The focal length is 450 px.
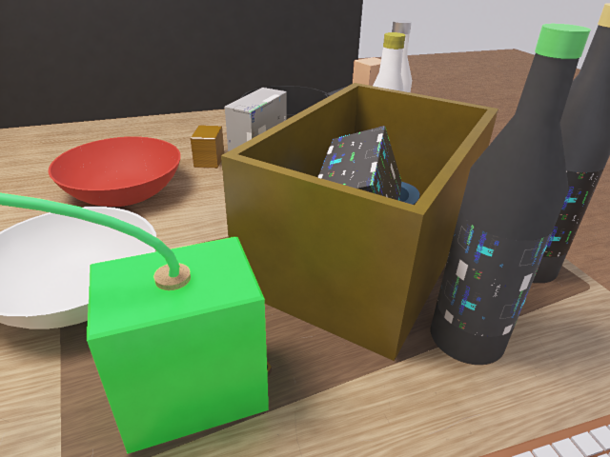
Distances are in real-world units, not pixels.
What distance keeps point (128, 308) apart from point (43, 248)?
0.310 m

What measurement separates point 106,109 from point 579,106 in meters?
0.878

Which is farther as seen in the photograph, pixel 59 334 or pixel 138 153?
pixel 138 153

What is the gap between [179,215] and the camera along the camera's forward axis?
657 mm

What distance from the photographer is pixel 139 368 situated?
0.314 metres

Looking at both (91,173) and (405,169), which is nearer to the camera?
(405,169)

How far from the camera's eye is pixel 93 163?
0.732m

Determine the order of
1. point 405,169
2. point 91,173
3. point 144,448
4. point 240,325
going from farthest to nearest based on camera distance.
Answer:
1. point 91,173
2. point 405,169
3. point 144,448
4. point 240,325

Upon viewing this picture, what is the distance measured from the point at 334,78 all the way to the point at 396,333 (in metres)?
0.815

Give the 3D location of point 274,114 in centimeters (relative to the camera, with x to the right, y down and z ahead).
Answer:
(-4.1, -15.1, 59.4)

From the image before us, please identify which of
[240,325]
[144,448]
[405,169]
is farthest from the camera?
[405,169]

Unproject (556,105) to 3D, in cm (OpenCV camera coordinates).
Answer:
(17.9, -8.8, 32.0)

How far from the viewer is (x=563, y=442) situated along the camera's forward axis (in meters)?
0.358

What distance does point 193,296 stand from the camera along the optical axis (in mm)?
318

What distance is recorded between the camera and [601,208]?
2.484m

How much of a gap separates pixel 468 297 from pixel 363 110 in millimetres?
343

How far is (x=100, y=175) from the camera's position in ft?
2.398

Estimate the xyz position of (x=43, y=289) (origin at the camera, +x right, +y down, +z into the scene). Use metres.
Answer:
(-0.298, 0.070, 0.511)

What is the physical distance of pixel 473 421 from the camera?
15.38 inches

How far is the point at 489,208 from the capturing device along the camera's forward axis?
0.356 m

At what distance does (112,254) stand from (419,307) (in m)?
0.373

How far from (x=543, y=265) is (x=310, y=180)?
0.322m
